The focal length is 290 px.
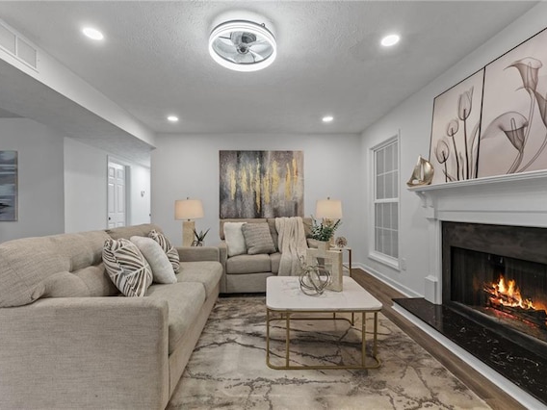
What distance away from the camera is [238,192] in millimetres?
5160

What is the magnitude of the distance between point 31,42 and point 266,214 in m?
3.66

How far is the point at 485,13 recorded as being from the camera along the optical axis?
2.05 m

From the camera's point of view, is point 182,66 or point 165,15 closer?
point 165,15

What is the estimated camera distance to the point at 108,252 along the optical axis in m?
1.97

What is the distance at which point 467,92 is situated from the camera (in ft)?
8.47

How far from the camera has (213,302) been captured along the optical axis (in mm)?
3027

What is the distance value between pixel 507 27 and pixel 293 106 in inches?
87.8

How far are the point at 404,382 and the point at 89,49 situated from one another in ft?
11.4

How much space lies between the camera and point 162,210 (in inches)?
204

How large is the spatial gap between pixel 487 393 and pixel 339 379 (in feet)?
2.80

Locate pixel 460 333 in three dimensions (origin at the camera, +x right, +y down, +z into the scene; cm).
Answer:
(147, 101, 229)

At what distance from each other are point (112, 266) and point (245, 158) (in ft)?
11.5

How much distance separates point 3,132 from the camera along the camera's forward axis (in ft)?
14.8

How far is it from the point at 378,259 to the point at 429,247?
4.80 feet

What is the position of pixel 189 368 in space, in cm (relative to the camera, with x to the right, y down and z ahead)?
(-58, 112, 199)

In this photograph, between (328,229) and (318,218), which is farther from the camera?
(318,218)

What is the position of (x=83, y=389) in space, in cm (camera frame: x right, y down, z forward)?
(-90, 88, 137)

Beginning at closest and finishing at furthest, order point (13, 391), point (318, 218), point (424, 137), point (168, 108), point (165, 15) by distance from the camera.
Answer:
1. point (13, 391)
2. point (165, 15)
3. point (424, 137)
4. point (168, 108)
5. point (318, 218)

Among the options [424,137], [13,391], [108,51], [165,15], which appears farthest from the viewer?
[424,137]

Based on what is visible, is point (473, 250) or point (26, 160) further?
point (26, 160)

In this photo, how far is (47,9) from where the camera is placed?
1960 millimetres

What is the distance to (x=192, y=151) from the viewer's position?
5201mm
